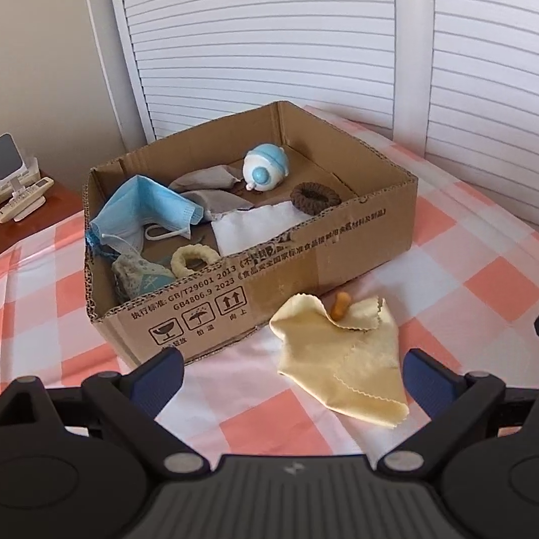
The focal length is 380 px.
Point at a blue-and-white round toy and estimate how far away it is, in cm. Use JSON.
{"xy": [265, 166], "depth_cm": 36.7}
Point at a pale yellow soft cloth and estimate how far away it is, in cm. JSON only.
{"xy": [346, 362], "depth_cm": 24.0}
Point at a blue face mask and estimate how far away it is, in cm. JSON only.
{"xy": [142, 202], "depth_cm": 34.8}
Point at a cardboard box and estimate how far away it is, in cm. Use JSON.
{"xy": [207, 311], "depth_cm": 24.6}
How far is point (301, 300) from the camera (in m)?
0.272
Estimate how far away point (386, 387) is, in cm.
23.1
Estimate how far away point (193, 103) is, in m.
0.792
